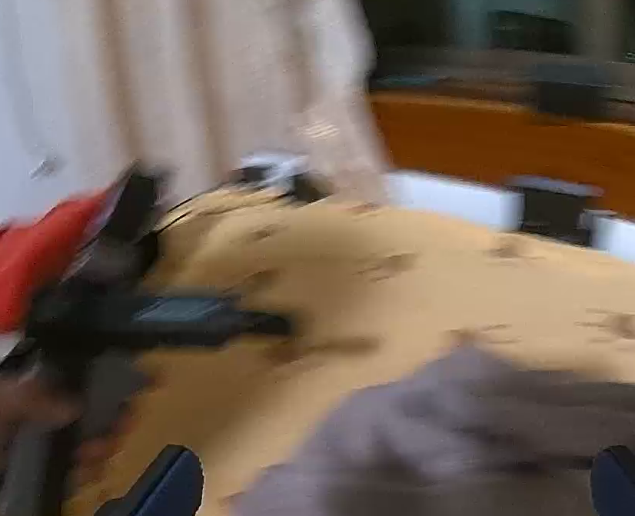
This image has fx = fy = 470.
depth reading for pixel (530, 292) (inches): 15.1
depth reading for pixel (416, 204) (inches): 23.9
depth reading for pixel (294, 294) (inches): 16.6
